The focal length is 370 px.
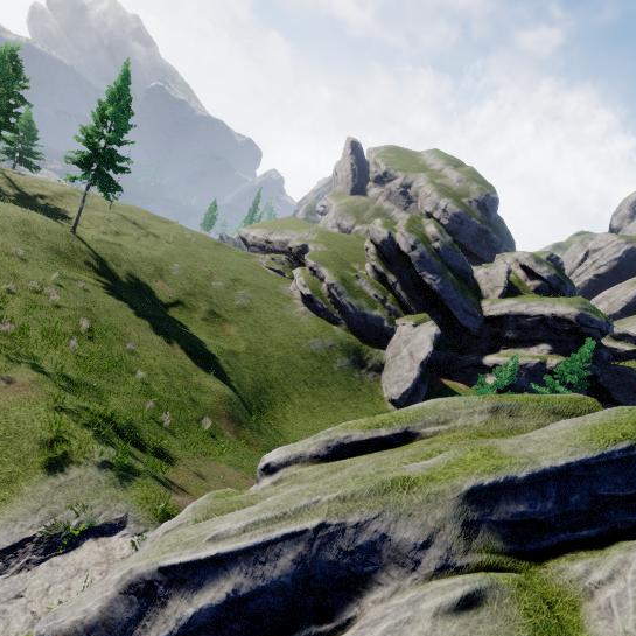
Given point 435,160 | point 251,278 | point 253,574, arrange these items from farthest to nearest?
point 435,160 > point 251,278 > point 253,574

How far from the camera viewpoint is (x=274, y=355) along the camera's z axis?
117 ft

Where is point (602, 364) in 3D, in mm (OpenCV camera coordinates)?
(30082, 4865, 38906)

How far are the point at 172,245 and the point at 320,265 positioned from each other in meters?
18.1

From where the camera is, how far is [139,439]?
14.3m

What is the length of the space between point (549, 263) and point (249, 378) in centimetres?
4006

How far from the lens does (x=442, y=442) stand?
6.86 metres

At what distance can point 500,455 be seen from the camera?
581 cm

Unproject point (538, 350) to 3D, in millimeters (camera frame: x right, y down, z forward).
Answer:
(22756, 3304, 38086)

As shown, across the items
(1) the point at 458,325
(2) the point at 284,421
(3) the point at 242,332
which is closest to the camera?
(2) the point at 284,421

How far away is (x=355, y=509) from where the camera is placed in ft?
18.1

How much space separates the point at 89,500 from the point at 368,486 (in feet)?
28.7

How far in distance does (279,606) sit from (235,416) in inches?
785

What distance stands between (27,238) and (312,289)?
26.7 m

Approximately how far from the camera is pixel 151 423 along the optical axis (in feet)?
56.1

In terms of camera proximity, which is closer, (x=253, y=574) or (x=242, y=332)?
(x=253, y=574)

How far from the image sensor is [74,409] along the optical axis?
13.5 meters

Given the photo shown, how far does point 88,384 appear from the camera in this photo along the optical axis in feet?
53.9

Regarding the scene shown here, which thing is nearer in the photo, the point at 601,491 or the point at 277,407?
the point at 601,491

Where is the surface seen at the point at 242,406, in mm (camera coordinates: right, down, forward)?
(-5225, 6086, 26408)

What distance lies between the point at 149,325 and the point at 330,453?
24.6m

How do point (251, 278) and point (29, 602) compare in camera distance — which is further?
point (251, 278)

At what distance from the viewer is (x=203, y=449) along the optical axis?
17.6 metres
